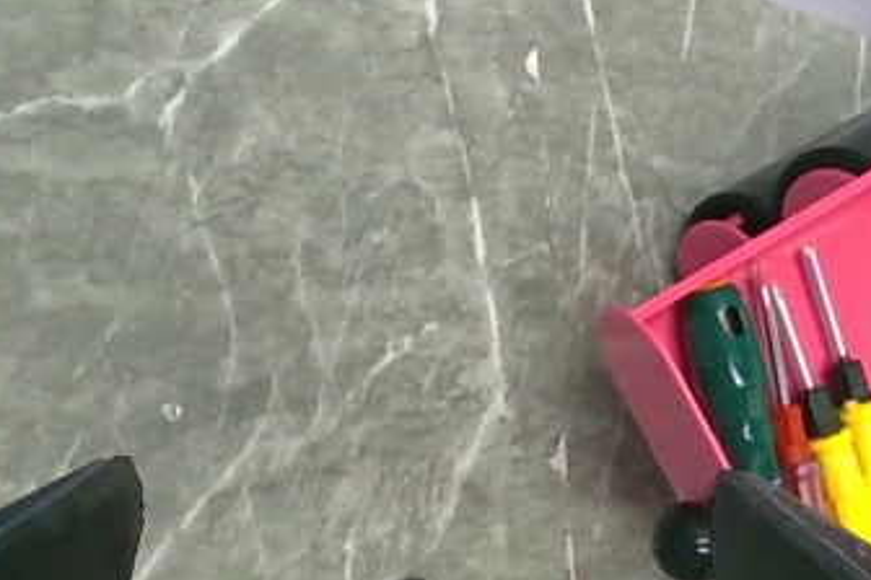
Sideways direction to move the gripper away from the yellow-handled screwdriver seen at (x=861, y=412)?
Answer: left
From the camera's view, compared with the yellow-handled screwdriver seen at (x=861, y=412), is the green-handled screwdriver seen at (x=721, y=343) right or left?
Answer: left
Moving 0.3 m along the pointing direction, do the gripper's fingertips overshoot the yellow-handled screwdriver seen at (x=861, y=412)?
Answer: yes
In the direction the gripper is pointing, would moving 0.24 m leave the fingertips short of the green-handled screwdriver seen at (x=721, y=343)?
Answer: no
